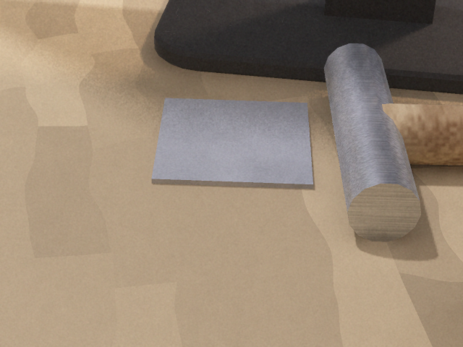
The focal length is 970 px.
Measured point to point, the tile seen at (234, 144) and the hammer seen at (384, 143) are 7 centimetres apart.
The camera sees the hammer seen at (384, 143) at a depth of 37 centimetres.
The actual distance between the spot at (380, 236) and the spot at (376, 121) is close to 5 centimetres.
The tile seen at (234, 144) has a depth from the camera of 41 centimetres.
